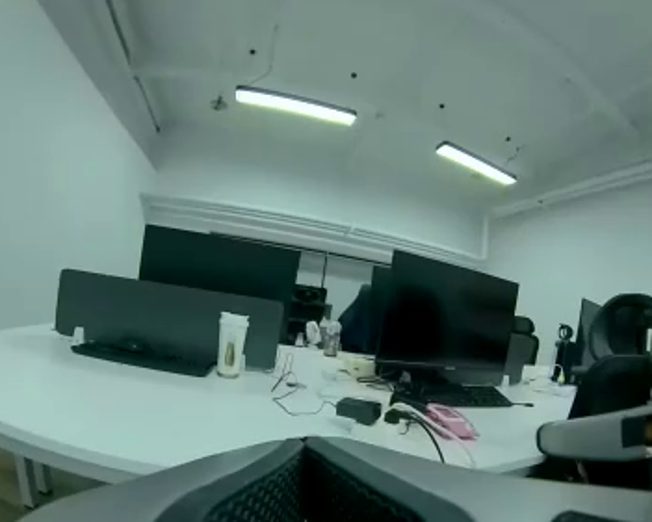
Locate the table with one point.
(69, 413)
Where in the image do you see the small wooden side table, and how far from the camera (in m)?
Not in this picture
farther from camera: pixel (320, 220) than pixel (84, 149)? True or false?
True
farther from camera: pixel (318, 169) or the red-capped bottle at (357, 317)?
Not in the image
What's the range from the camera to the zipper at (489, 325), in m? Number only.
No zipper in this image
